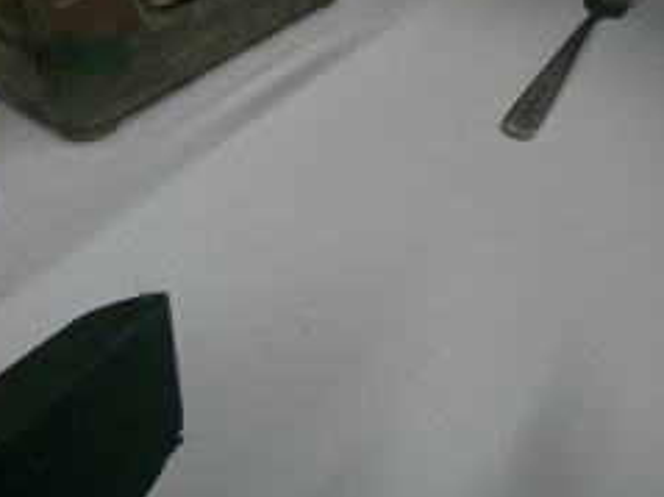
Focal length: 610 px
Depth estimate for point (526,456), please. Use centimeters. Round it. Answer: 14 centimetres.
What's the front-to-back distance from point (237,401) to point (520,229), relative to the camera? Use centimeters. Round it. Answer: 4 centimetres.
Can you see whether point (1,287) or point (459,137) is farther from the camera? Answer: Point (459,137).
